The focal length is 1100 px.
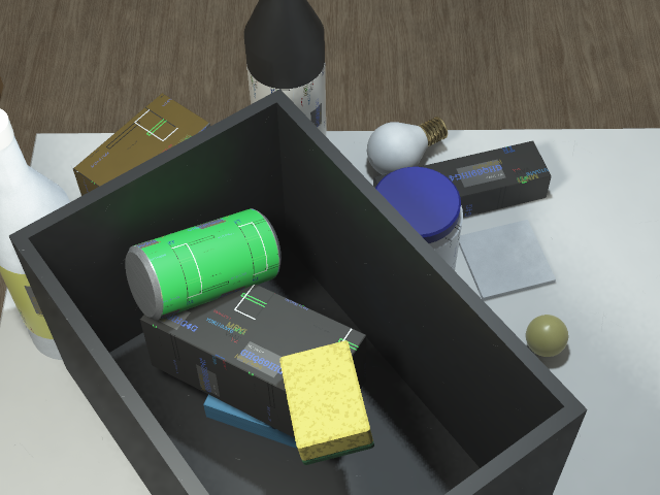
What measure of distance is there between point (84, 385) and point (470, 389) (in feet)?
1.12

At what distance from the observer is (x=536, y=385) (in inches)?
31.49

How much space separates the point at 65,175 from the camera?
1182 mm

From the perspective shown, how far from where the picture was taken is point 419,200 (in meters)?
0.98

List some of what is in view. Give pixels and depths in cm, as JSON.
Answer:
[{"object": "tile", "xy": [505, 260], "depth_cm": 110.7}, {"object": "can", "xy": [202, 263], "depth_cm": 92.4}, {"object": "bulb", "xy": [402, 143], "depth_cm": 113.2}, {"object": "sponge", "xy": [326, 403], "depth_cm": 85.1}]

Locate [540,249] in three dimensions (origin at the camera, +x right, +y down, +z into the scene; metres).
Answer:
(0.213, 0.002, 1.115)

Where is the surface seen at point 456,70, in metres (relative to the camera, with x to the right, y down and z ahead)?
(0.291, -0.408, 2.544)

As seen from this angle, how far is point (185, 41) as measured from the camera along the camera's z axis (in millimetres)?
2605

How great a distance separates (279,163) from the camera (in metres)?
1.01

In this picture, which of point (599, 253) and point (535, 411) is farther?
point (599, 253)

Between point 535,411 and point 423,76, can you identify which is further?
point 423,76

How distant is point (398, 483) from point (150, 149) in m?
0.41

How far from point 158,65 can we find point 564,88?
3.069 feet

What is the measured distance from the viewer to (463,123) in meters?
2.45

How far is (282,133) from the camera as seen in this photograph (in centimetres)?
97.2

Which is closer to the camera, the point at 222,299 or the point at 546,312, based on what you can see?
the point at 222,299

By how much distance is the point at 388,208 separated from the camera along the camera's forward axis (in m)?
0.88

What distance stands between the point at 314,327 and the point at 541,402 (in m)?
0.22
